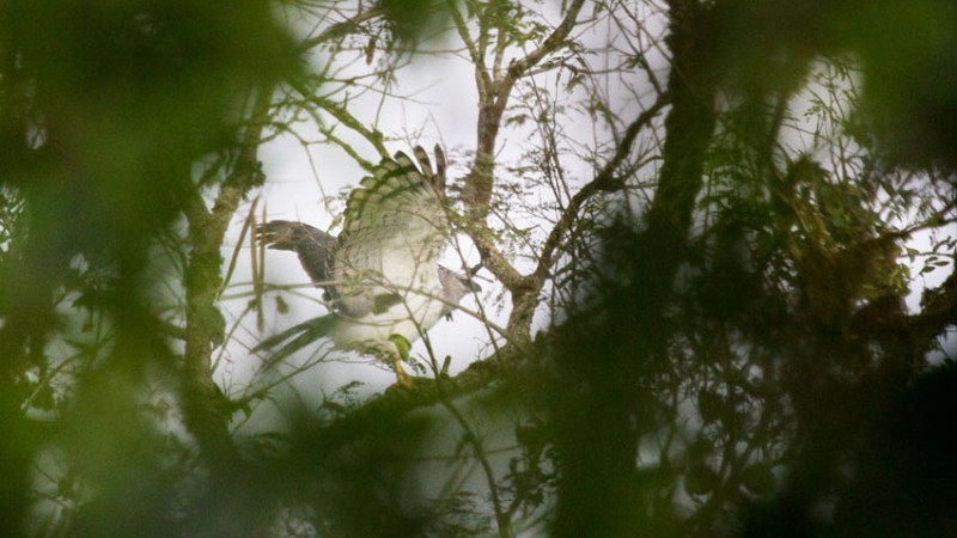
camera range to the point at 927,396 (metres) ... 4.10
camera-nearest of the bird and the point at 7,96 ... point at 7,96
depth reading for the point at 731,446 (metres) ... 4.27
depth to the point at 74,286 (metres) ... 4.12
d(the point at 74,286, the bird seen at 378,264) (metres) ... 1.32
